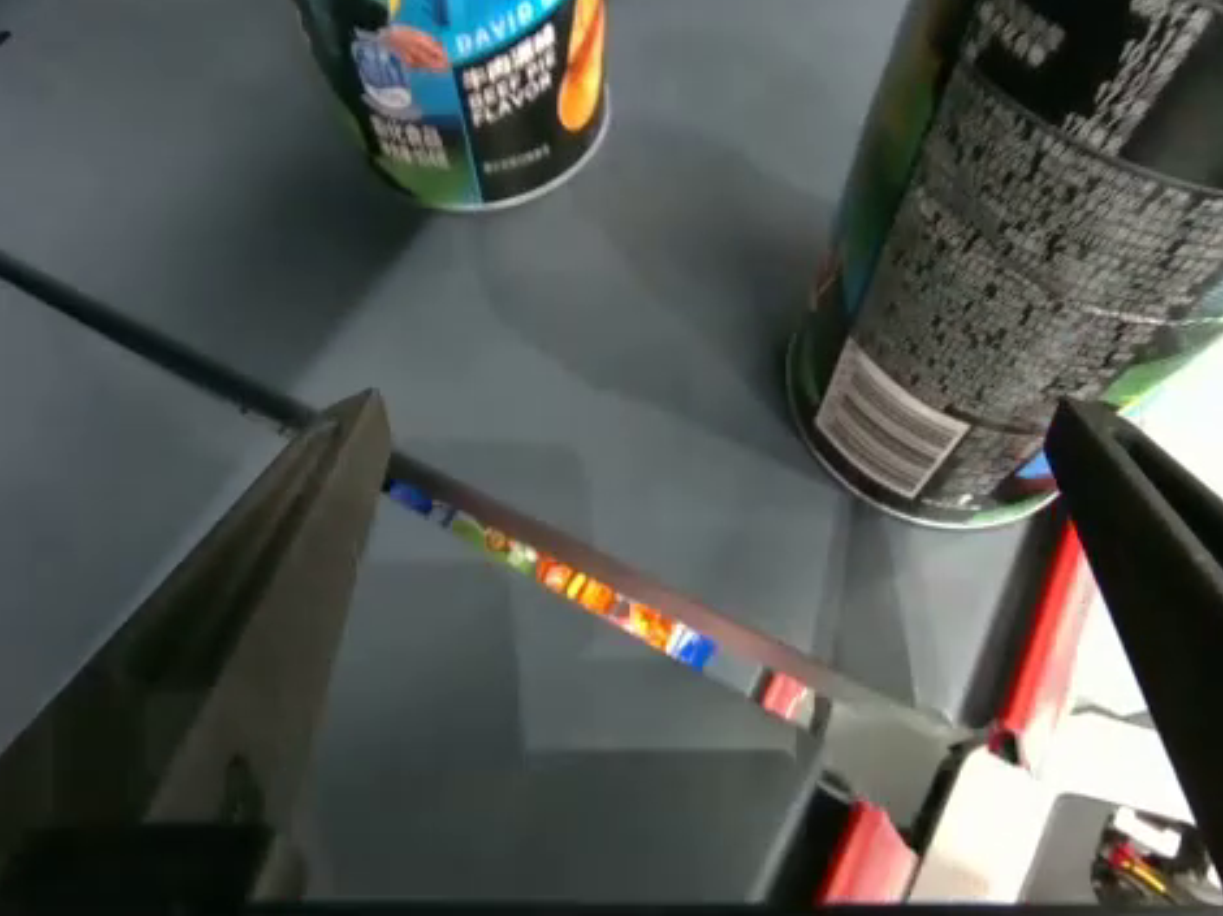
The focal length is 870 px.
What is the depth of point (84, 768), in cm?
6.9
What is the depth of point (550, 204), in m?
0.215
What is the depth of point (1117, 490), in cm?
10.9
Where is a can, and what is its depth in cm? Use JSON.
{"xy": [461, 58], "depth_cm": 17.0}
